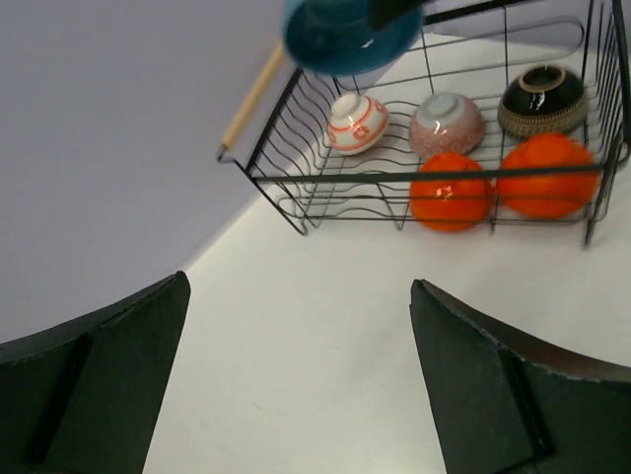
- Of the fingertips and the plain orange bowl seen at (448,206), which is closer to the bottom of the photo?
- The fingertips are closer to the bottom edge than the plain orange bowl seen at (448,206).
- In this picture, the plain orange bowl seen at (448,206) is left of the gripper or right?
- The plain orange bowl seen at (448,206)? right.
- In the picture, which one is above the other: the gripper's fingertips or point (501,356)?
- In the picture, the gripper's fingertips are above point (501,356).
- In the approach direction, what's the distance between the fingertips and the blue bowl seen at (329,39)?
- About 28.2 centimeters.
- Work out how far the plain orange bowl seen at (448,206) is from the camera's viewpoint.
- Maybe 47.8 centimeters.
